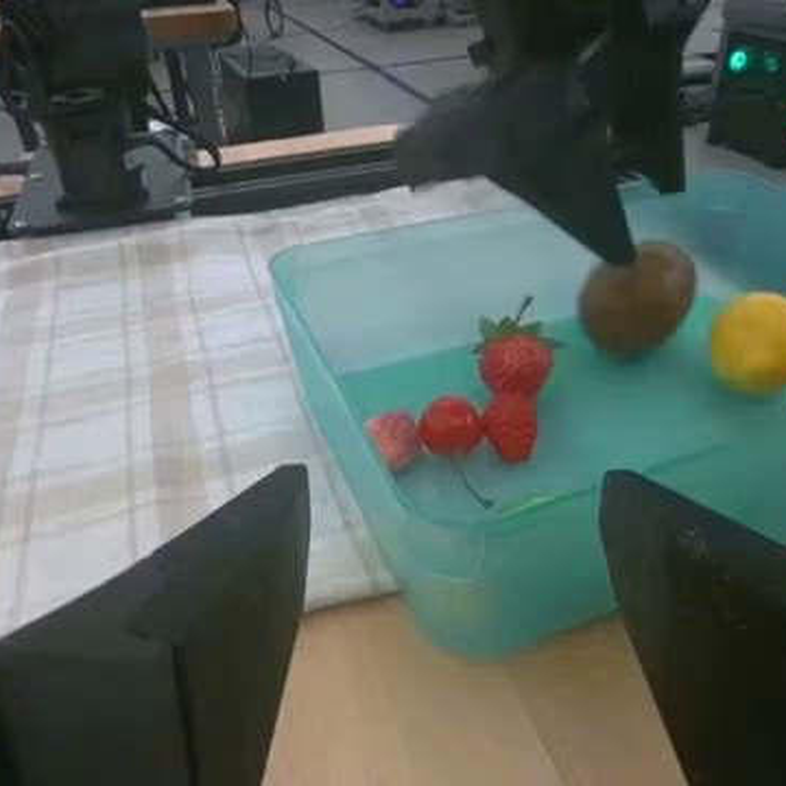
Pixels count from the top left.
L/R offset to the teal tupperware from the tips in inches? Positive means right.
-0.6

What's the along-axis gap between the gripper tips and the teal tupperware in inches?
9.4

Exercise: find the lateral displacement from the fingertips to the cloth at [64, 405]. (in inches) Positive means right.
-6.7

